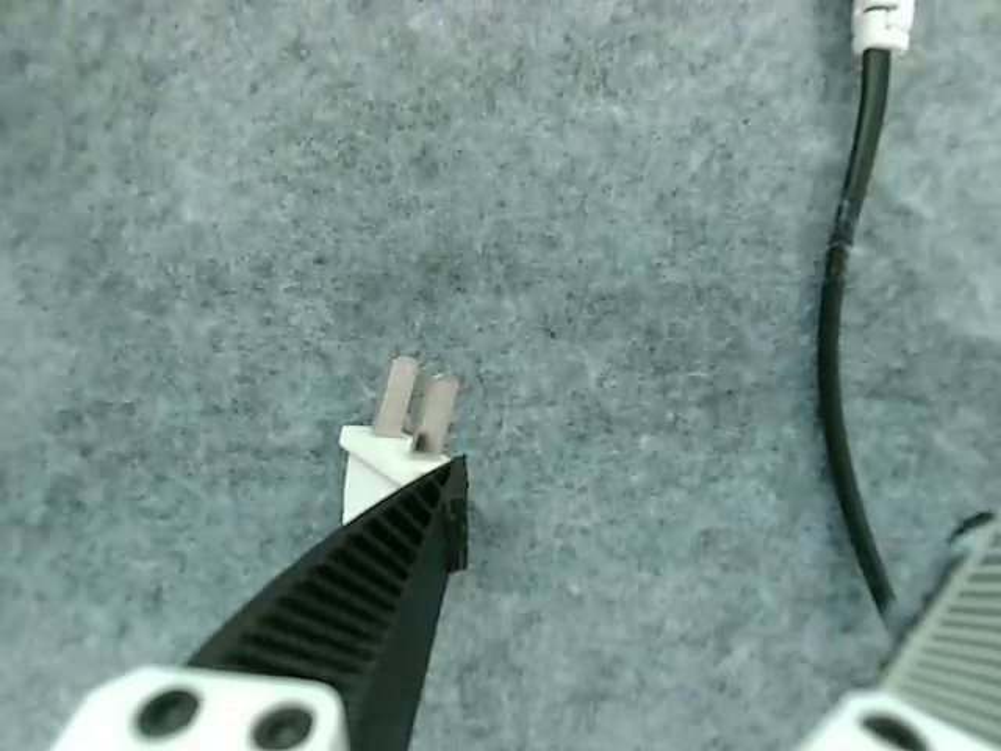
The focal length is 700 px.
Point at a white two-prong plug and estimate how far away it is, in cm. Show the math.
Location: (387, 457)
Opposite edges: (343, 513), (447, 376)
Apparent size = √((447 − 343)² + (513 − 376)²) = 172 px
Real size ≈ 3.2 cm
Depth = focal length × real size / apparent size = 700 × 3.2 / 172 = 13.0 cm
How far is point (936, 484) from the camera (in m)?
0.129
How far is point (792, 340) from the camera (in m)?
0.131
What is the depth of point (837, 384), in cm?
12.8
